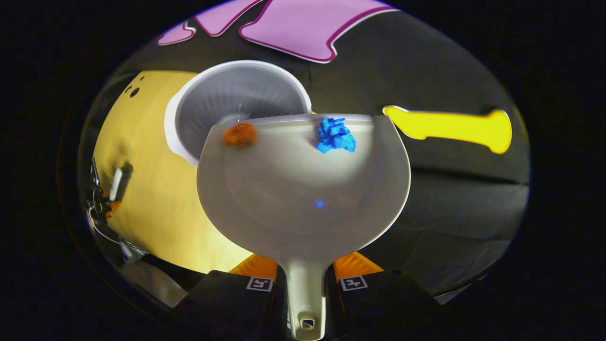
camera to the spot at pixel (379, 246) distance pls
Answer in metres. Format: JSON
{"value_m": 0.579}
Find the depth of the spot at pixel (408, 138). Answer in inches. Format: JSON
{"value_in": 12.7}
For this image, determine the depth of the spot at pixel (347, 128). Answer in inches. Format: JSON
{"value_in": 6.1}
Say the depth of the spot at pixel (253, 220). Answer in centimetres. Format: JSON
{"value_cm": 14.2}
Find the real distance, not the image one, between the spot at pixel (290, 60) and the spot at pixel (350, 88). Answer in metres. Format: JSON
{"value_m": 0.118}
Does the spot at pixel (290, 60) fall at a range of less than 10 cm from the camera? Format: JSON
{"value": false}
